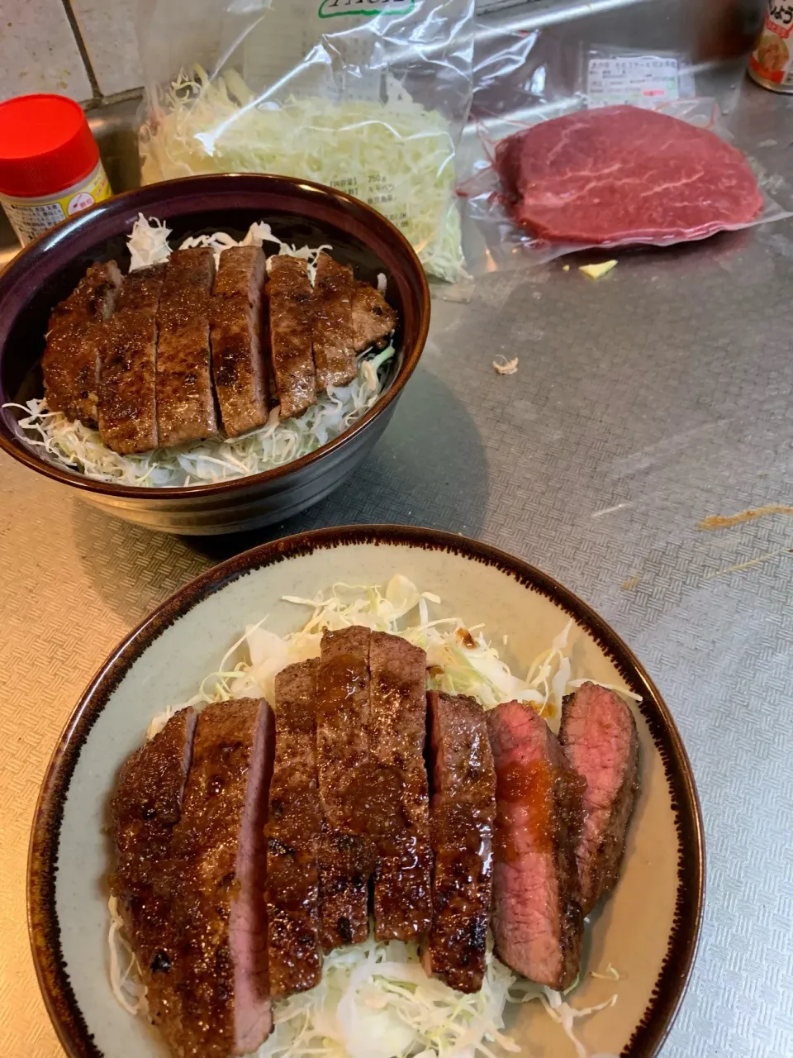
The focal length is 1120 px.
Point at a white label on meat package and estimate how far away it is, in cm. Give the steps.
Location: (633, 80)
Edges: (587, 83), (679, 78)
Span in pixels = √((679 − 587)² + (83 − 78)²) = 92 px
Actual span ≈ 5.4 cm
Distance = focal length × actual span / span in pixels = 1120 × 5.4 / 92 = 65.7 cm
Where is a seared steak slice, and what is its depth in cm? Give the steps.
Location: (295, 837)
Edges: (289, 993), (295, 665)
Span in pixels = √((295 − 289)² + (993 − 665)²) = 328 px
Actual span ≈ 10.2 cm
Distance = focal length × actual span / span in pixels = 1120 × 10.2 / 328 = 34.8 cm
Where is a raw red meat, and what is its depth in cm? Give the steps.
Location: (625, 178)
Edges: (496, 167), (758, 188)
Span in pixels = √((758 − 496)² + (188 − 167)²) = 263 px
Actual span ≈ 13.9 cm
Distance = focal length × actual span / span in pixels = 1120 × 13.9 / 263 = 59.2 cm
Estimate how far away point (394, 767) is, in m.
0.36
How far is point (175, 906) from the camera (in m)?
0.35
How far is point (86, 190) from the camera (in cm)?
49.8
